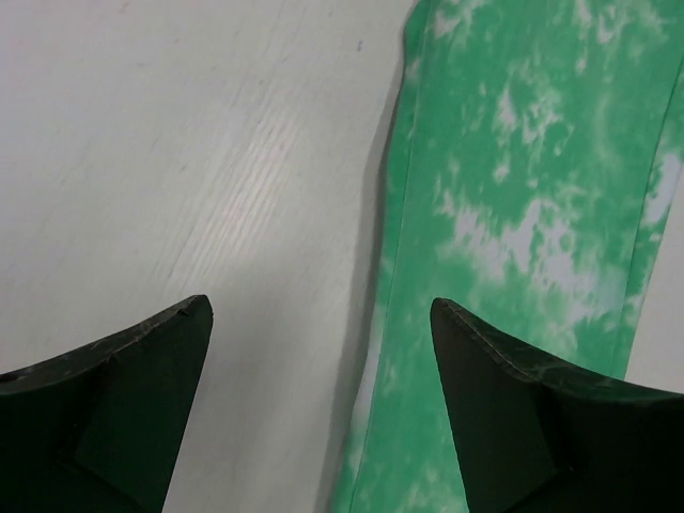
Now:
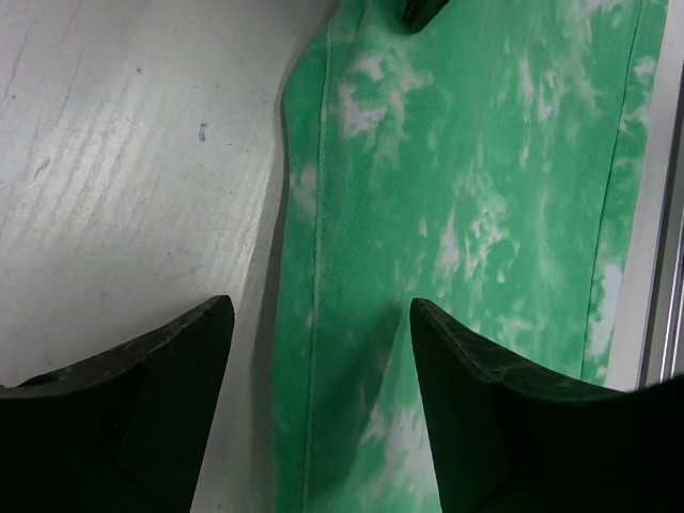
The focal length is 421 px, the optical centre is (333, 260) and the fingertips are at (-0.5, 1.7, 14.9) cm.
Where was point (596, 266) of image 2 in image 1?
[656, 157]
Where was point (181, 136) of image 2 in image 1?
[348, 47]
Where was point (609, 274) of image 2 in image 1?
[668, 161]
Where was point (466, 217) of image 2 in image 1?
[523, 98]
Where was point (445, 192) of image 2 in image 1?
[499, 71]
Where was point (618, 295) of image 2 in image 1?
[676, 178]
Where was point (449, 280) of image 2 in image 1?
[507, 135]
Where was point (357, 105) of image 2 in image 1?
[444, 19]
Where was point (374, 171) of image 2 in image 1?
[451, 53]
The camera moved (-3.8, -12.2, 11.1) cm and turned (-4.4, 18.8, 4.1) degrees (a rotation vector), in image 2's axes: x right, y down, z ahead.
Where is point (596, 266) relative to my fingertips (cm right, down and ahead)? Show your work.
In image 1: (656, 157)
Lens distortion: small
Corrected for the turn = (656, 157) rotated by (4.4, -18.8, -4.1) degrees = (472, 126)
Parallax in y = 126 - 266 = -140 px
Pixels from centre = 126 - 260 = -134 px
Depth = (focal length * move down - pixels from centre * move ahead) / parallax = (421 * (-12.2) - (-134) * 11.1) / (-140) = (-5136.2 - (-1487.4)) / (-140) = -3648.8 / (-140) = 26.1 cm
Right of the camera ≈ 16.5 cm
Down from the camera ≈ 0.4 cm
From the fingertips = (right, down, depth) - fingertips = (16.5, 0.4, 26.1) - (-0.5, 1.7, 14.9) = (17.0, -1.3, 11.2) cm
Between the fingers? no
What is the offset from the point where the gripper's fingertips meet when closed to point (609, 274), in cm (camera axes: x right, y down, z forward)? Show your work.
In image 1: (668, 161)
Lens distortion: small
Corrected for the turn = (668, 161) rotated by (4.4, -18.8, -4.1) degrees = (481, 130)
Parallax in y = 130 - 274 = -144 px
Pixels from centre = 130 - 260 = -130 px
Depth = (focal length * move down - pixels from centre * move ahead) / parallax = (421 * (-12.2) - (-130) * 11.1) / (-144) = (-5136.2 - (-1443)) / (-144) = -3693.2 / (-144) = 25.6 cm
Right of the camera ≈ 17.0 cm
Down from the camera ≈ 0.8 cm
From the fingertips = (right, down, depth) - fingertips = (17.0, 0.8, 25.6) - (-0.5, 1.7, 14.9) = (17.5, -0.9, 10.7) cm
Between the fingers? no
